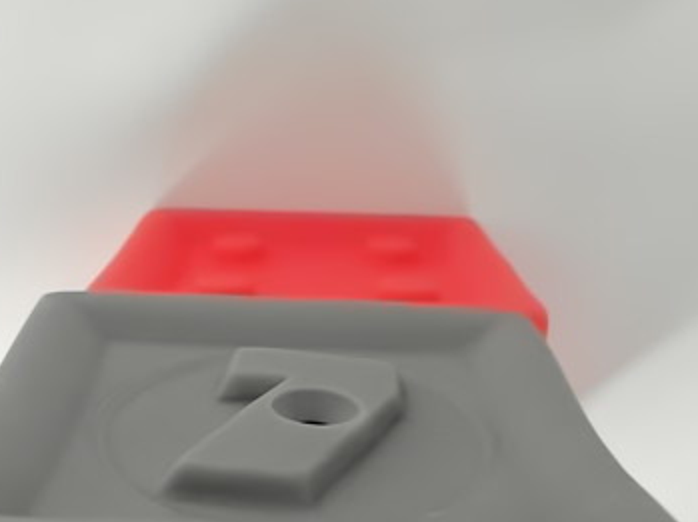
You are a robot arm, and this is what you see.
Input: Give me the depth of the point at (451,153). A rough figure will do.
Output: Approx. 162 millimetres
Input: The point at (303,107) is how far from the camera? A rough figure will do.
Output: Approx. 160 millimetres
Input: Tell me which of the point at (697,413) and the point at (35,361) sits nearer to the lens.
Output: The point at (35,361)
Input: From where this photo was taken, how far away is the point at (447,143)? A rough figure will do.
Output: Approx. 162 millimetres
